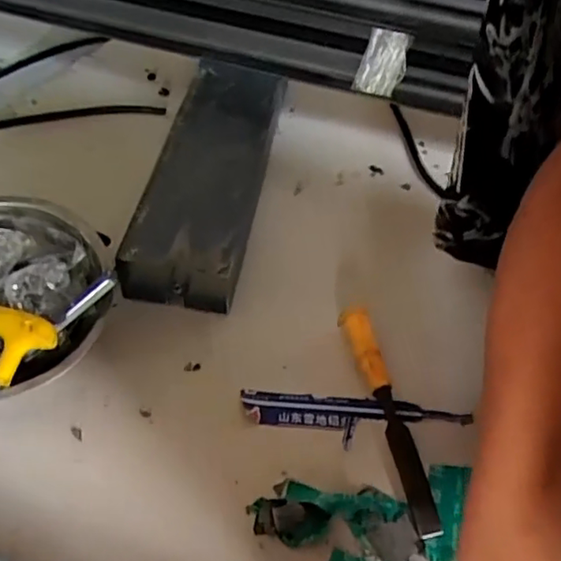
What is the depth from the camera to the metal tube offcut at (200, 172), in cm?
62.6
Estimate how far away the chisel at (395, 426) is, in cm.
48.9
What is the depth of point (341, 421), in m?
0.486
